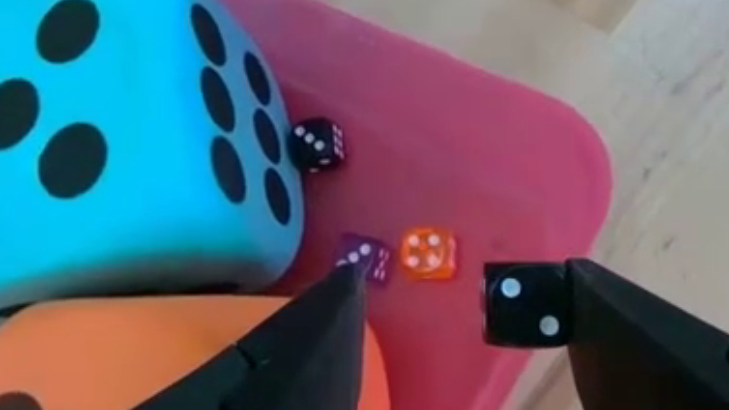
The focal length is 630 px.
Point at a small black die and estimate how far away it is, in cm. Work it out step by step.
Position in the image: (314, 144)
Opposite edges: (289, 145), (343, 145)
Size in the image = 343 - 289 = 54 px
Physical size ≈ 1.7 cm
Depth = focal length × physical size / size in the image = 630 × 1.7 / 54 = 19.8 cm
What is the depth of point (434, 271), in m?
0.188
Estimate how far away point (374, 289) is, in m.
0.196
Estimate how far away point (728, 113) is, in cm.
18.6
